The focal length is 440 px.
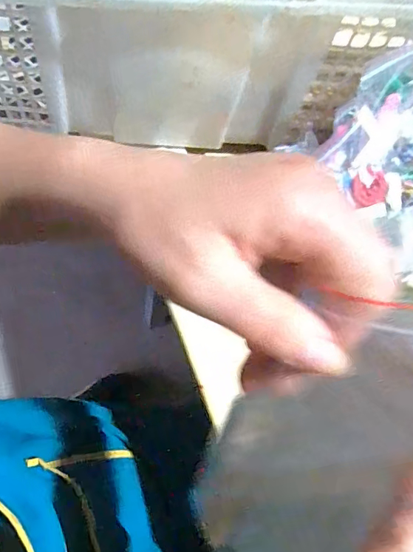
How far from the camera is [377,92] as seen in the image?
15.81 inches

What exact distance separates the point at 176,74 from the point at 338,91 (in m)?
0.146

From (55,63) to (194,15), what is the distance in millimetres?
125

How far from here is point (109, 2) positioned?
0.320 meters

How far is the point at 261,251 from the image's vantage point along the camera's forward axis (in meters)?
0.162

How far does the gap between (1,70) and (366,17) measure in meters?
0.296

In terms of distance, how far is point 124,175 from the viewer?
180 mm

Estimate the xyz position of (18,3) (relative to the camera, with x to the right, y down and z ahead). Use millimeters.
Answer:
(-142, -195, 312)

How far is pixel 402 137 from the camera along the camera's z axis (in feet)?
1.453

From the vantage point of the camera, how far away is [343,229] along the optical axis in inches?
5.93

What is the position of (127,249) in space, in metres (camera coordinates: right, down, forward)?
(-0.033, -0.009, 0.166)

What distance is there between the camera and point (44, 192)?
0.202 meters

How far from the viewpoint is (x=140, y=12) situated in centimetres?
33.4

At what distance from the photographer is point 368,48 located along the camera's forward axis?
1.304 ft

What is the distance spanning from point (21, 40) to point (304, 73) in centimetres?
23.8

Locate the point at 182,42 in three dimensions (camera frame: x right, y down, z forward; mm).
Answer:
(-27, -183, 365)
